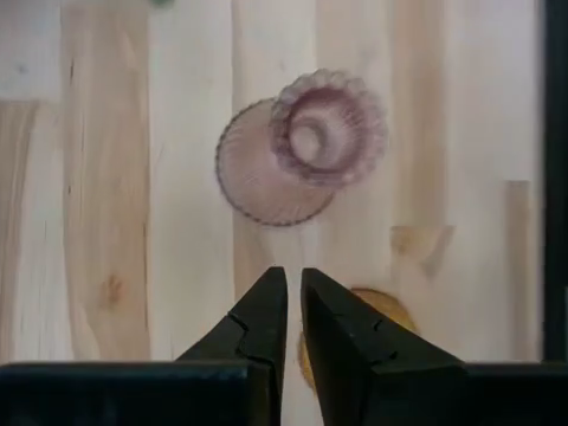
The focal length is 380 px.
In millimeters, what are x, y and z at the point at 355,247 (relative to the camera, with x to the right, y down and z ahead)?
(43, 21, 235)

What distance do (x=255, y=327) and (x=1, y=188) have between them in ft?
0.625

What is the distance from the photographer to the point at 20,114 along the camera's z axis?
19.4 centimetres

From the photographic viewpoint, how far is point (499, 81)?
26.0cm

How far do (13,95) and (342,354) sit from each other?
21.5 cm

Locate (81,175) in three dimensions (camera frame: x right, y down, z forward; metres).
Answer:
(-0.110, -0.020, 0.200)

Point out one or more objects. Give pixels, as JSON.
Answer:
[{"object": "pale pink glass holder", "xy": [299, 149]}]

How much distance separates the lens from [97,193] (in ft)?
0.662

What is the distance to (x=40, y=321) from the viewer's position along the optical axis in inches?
7.61

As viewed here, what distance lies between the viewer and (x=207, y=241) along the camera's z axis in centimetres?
21.5

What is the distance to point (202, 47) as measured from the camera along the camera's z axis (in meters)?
0.217

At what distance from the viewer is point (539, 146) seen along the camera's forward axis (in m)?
0.266

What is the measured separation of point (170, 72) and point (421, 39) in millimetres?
158

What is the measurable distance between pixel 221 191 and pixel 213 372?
0.187 metres

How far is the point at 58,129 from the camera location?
7.79 inches
